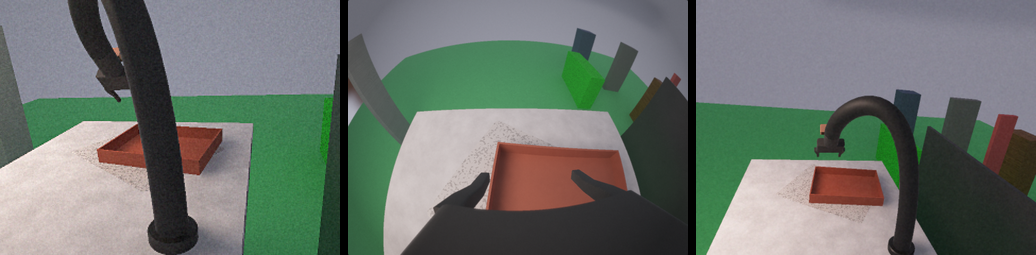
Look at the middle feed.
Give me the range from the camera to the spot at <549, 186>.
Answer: 0.26 m.
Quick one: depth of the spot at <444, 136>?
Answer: 0.33 m.
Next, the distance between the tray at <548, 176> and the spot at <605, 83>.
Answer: 2.64 m.
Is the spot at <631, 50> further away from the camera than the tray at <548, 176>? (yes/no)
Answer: Yes.
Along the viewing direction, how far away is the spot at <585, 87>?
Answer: 1.48 m.
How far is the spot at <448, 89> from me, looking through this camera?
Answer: 1.92 m.
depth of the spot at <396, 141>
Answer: 1.26 m.
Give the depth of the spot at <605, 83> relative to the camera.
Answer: 2.10 m.
